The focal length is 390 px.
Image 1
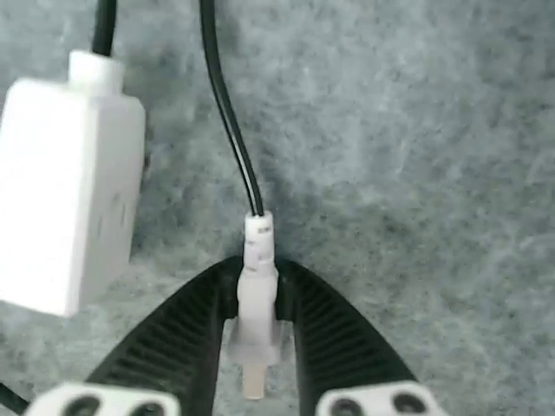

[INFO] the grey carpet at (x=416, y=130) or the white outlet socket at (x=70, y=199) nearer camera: the white outlet socket
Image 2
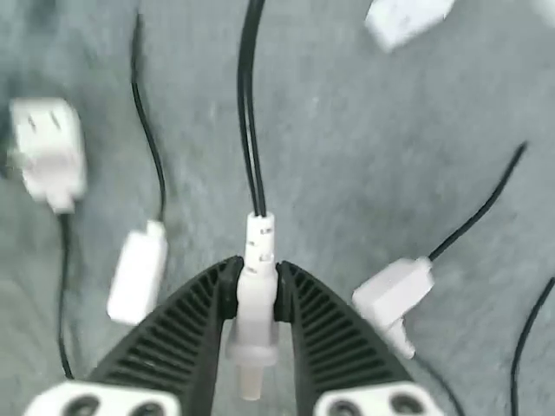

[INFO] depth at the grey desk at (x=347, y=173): 28.9 cm
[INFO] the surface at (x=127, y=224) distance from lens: 25.1 cm
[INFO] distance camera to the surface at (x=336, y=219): 28.6 cm
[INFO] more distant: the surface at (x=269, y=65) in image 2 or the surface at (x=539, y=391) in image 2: the surface at (x=539, y=391) in image 2
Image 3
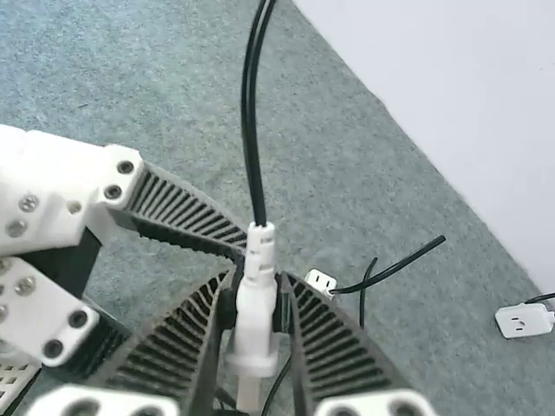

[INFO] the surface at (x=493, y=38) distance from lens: 45.0 cm
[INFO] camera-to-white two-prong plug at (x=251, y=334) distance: 10.7 cm
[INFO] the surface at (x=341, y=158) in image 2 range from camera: 28.8 cm
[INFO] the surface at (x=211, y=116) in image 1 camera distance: 11.0 cm
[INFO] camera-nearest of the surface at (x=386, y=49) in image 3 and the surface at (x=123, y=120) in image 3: the surface at (x=123, y=120) in image 3
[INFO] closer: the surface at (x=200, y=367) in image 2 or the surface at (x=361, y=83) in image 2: the surface at (x=200, y=367) in image 2
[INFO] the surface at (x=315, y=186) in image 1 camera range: 11.5 cm
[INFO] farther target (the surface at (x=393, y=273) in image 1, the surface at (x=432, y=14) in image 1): the surface at (x=393, y=273) in image 1
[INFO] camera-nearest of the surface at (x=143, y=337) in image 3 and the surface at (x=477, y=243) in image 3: the surface at (x=143, y=337) in image 3
